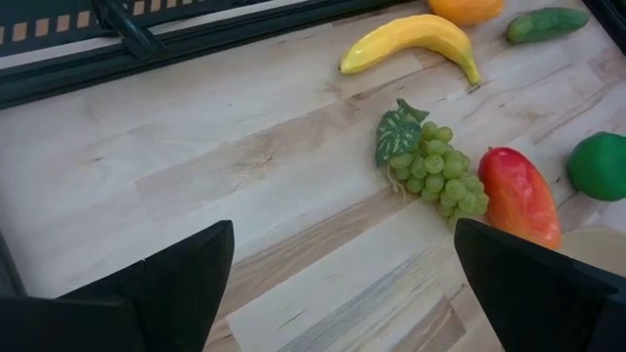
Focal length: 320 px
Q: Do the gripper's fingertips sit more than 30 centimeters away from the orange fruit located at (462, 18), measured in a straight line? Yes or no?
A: yes
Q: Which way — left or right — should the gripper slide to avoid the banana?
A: left
